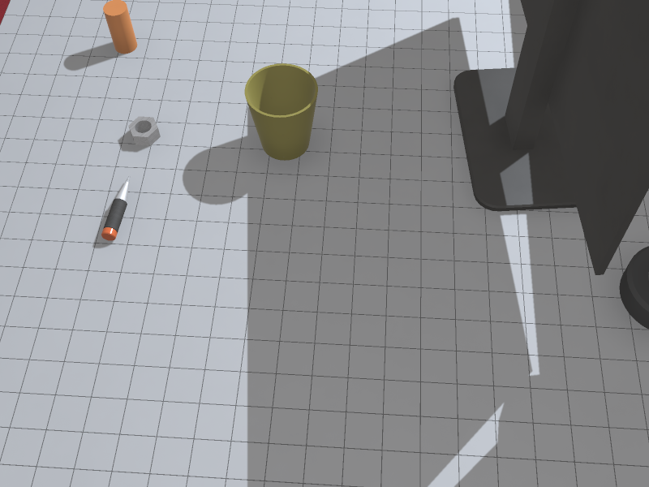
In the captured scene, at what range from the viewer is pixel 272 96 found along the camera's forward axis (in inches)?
38.53

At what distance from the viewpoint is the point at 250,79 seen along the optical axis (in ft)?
3.070

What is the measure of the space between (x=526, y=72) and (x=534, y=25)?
0.184 feet

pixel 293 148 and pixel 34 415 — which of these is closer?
pixel 34 415

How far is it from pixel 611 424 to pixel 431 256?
0.255 m

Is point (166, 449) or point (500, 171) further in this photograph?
point (500, 171)

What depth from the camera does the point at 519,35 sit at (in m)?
1.099

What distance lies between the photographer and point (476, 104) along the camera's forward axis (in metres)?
1.018

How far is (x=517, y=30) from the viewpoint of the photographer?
1.104 m

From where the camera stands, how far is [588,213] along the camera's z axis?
2.627 ft

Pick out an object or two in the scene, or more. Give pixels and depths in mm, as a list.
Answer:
- monitor (587, 112): 788 mm
- nut (142, 126): 1010 mm

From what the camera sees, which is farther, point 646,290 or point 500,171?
point 500,171

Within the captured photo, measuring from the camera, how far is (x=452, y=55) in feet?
3.542

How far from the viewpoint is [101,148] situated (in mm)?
1001

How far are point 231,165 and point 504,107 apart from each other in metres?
0.345

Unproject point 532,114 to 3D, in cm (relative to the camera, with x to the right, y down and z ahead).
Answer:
(23.6, -14.6, 92.6)

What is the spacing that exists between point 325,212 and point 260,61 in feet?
0.852

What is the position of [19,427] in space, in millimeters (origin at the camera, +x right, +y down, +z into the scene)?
(-301, 181, 806)
